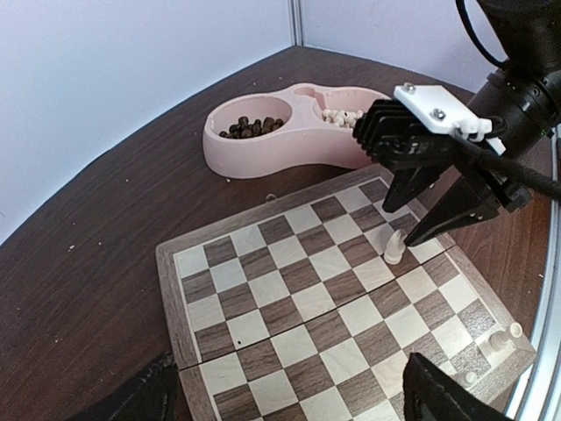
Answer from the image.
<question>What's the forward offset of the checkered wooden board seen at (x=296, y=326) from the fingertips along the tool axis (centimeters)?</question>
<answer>11.5 centimeters.</answer>
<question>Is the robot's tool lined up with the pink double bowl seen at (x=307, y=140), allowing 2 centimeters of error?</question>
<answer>Nope</answer>
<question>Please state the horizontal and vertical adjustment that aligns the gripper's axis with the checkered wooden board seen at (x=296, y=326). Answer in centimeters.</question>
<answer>Right 0.4 centimeters, down 9.1 centimeters.</answer>
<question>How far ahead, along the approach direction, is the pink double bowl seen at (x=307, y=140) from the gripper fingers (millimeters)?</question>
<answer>324 millimeters.</answer>
